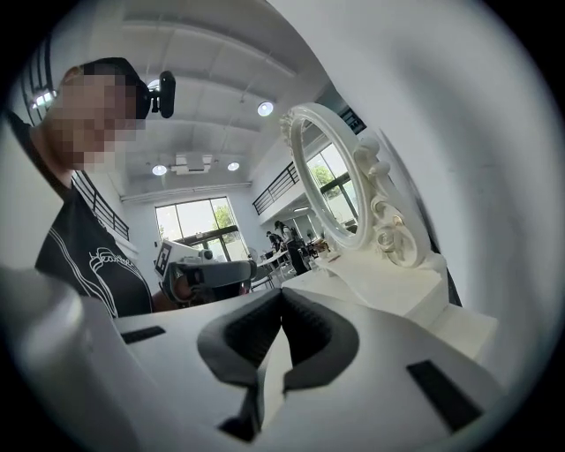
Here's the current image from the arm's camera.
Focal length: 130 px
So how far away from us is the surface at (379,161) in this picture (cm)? 24.9 centimetres
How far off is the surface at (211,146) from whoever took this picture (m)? 4.555 metres
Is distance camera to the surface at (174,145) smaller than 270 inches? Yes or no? yes
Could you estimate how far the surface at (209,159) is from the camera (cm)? 465.5 centimetres
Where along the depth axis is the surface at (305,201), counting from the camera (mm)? 5463 millimetres
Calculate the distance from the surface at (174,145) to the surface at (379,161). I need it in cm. 606.8 centimetres
